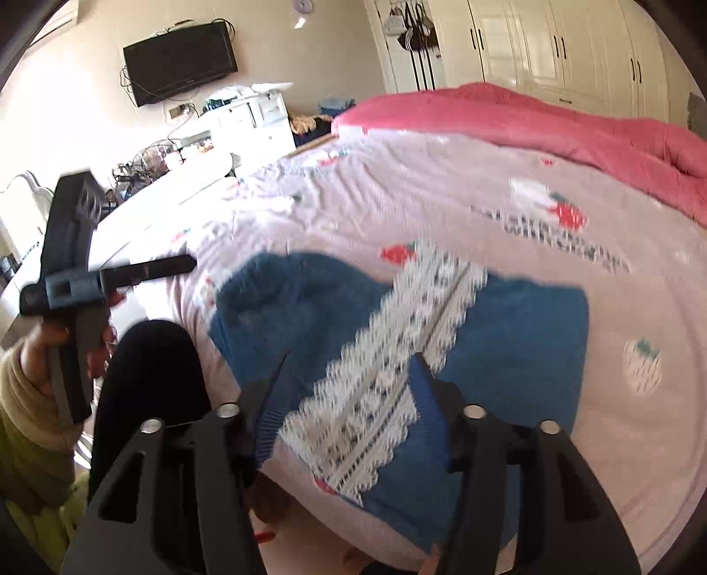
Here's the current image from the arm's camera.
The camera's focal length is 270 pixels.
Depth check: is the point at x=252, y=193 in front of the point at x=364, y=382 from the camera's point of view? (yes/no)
No.

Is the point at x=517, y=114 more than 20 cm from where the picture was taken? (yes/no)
Yes.

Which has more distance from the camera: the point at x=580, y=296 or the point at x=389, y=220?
point at x=389, y=220

